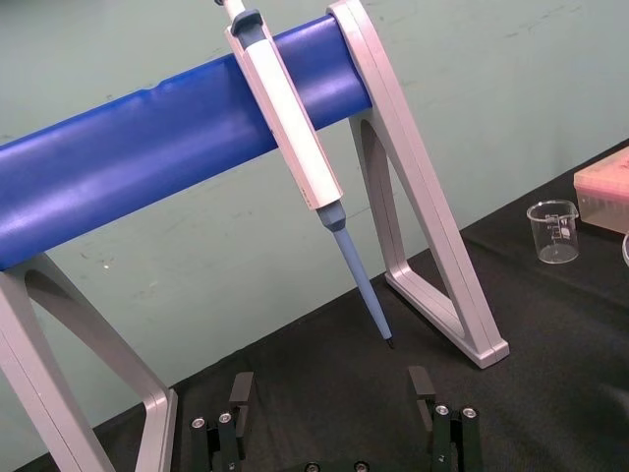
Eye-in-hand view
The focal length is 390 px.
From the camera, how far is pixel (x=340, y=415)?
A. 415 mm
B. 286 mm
B.
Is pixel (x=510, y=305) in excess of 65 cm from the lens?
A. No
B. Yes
A.
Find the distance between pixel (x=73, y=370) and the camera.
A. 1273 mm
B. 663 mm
B.
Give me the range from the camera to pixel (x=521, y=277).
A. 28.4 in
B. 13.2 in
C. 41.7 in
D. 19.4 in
B.
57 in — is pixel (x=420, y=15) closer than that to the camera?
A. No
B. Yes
B.
